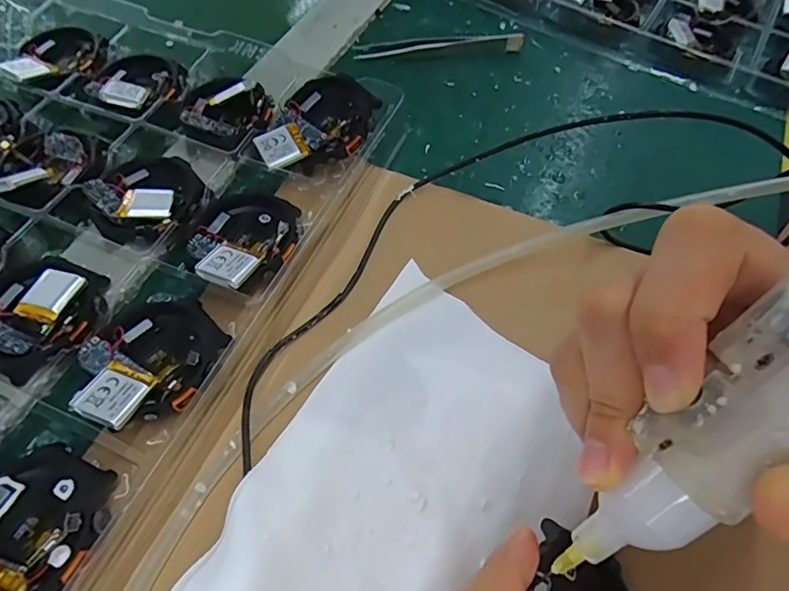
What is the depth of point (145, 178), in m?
0.245
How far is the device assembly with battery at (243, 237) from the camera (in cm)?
23.7
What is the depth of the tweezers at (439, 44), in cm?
34.4
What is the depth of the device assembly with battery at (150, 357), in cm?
20.4
